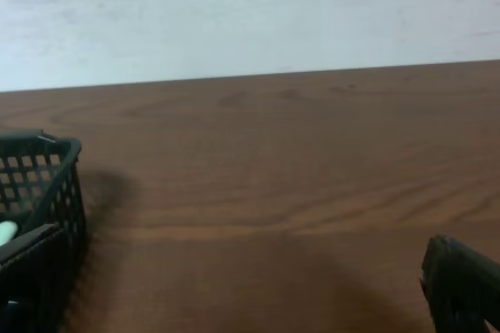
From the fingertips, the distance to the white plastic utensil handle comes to 31.8cm.
